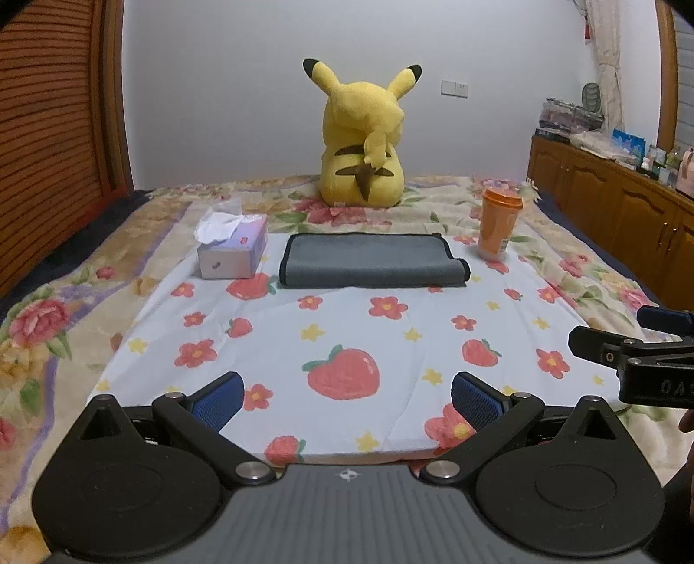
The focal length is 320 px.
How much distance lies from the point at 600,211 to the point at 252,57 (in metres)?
1.976

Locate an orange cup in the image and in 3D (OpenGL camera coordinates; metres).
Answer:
(498, 224), at (0.275, 0.140, -0.545)

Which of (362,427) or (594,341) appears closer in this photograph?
(594,341)

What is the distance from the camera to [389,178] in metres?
0.813

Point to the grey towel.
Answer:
[372,259]

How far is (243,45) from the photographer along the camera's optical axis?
126.3 cm

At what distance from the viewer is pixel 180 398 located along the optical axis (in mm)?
94

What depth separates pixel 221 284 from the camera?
476 millimetres

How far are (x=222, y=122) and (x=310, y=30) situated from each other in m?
0.716

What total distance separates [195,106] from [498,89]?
69.92 inches

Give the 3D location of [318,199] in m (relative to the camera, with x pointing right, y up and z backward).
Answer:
(-0.092, 0.293, -0.907)

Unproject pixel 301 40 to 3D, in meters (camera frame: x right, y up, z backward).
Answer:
(-0.262, 1.387, -1.292)

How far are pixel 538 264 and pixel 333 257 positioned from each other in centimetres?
44.6

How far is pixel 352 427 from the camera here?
283 mm

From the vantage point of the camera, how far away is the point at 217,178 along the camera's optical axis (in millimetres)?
1693

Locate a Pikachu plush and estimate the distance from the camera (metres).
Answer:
(363, 143), 0.773 metres

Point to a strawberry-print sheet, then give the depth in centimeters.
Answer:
(498, 299), 47.3 centimeters

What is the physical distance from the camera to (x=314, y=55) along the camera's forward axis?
1.357 meters

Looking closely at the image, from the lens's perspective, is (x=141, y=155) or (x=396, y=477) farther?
(x=141, y=155)

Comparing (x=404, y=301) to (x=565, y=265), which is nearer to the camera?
(x=404, y=301)

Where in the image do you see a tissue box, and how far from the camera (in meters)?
(233, 253), 0.470 meters

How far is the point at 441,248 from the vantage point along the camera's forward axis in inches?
23.18
